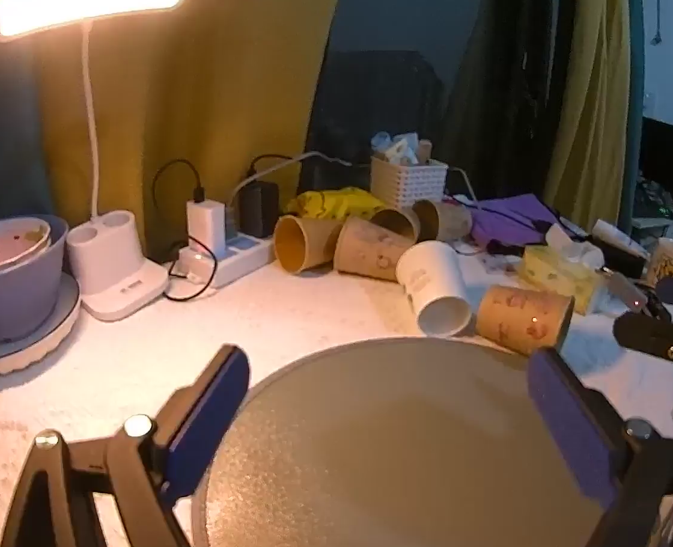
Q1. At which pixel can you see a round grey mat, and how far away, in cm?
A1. (388, 464), 22 cm

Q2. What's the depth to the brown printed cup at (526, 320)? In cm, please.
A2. 30

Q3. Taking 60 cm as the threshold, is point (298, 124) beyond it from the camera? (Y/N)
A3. N

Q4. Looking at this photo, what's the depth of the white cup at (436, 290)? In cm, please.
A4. 33

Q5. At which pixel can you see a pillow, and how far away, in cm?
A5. pillow not visible

